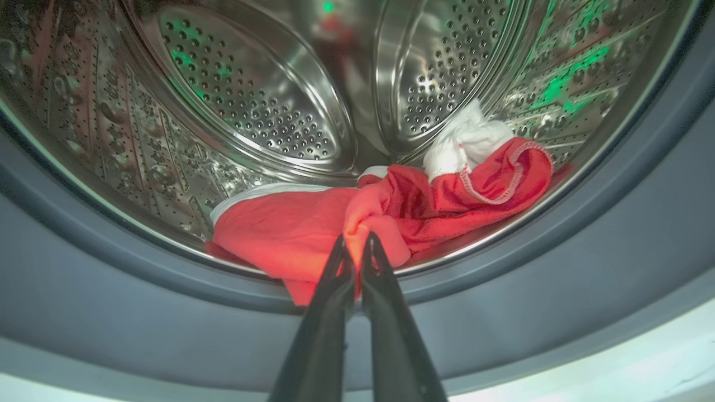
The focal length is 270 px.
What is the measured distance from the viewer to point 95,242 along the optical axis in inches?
5.39

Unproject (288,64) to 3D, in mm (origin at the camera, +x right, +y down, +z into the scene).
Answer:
(-99, -213, 375)

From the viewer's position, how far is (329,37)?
34.9 cm

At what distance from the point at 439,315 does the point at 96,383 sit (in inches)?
7.05

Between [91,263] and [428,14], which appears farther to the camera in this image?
[428,14]

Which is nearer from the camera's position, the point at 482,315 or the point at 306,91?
the point at 482,315

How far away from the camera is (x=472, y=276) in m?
0.183

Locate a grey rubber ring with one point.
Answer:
[112,290]

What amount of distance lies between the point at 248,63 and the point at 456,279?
1.255 ft

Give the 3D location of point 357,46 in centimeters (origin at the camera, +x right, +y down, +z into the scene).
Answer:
(-0.2, -22.6, 35.6)

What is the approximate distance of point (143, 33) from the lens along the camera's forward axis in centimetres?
32.1

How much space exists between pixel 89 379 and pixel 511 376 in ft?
0.661

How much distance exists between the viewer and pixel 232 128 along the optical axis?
1.351 ft

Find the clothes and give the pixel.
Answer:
[447,196]

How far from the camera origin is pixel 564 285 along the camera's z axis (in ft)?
0.468

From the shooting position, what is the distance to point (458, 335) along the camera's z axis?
159 millimetres

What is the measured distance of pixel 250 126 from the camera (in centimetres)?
42.3

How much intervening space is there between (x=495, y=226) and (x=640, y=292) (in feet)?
0.272

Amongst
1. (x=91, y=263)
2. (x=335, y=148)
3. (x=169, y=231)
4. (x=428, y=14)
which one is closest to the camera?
(x=91, y=263)
